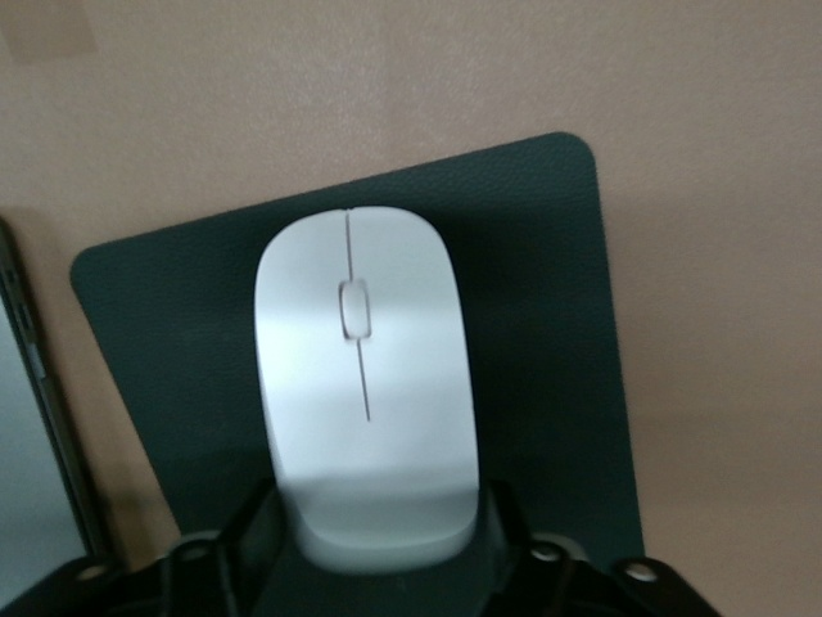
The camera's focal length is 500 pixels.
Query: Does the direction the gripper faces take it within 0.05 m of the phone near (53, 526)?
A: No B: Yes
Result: A: No
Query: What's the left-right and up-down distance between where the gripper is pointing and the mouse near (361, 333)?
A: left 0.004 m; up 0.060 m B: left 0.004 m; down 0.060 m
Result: A: left 0.004 m; up 0.060 m
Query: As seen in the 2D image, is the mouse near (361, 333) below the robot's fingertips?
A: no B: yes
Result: A: no
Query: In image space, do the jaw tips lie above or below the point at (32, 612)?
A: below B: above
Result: B: above
